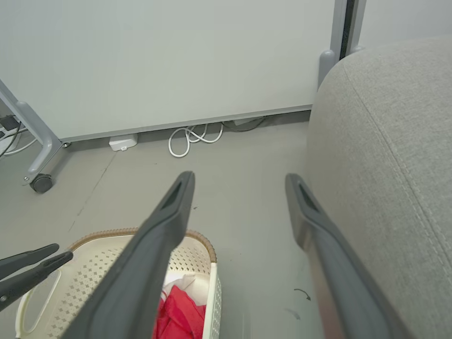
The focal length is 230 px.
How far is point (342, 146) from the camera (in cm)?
28.3
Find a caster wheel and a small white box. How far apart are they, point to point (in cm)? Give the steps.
Caster wheel: pixel (42, 182), depth ~ 73.6 cm
Small white box: pixel (122, 141), depth ~ 83.6 cm
Difference across the image ~ 26.5 cm
Depth difference = 83.6 - 73.6 = 10.0 cm
Straight-line distance = sqrt(difference across the image**2 + depth difference**2) = sqrt(26.5**2 + 10.0**2) = 28.3 cm
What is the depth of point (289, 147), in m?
0.728
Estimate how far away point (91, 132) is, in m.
0.802
